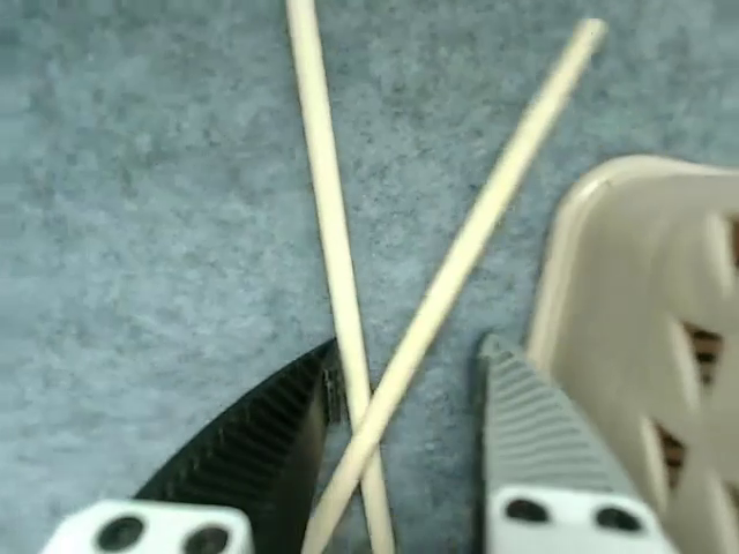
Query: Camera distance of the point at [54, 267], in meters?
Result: 0.106 meters.
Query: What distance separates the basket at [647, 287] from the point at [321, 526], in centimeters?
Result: The distance is about 8.7 centimeters.
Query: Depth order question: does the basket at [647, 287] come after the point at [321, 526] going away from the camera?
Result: No
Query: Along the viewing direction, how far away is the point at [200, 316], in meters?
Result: About 0.110 meters.
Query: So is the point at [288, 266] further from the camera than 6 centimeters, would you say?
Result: Yes
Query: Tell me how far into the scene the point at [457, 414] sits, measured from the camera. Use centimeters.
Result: 11.9 centimeters from the camera.
